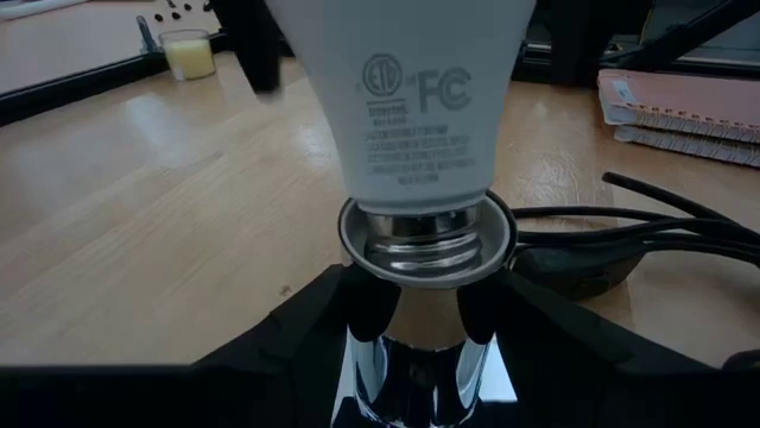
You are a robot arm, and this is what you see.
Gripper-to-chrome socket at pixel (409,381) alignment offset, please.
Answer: Left by 0.1 in, then down by 0.7 in.
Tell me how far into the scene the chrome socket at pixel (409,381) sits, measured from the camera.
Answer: 3.9 in.
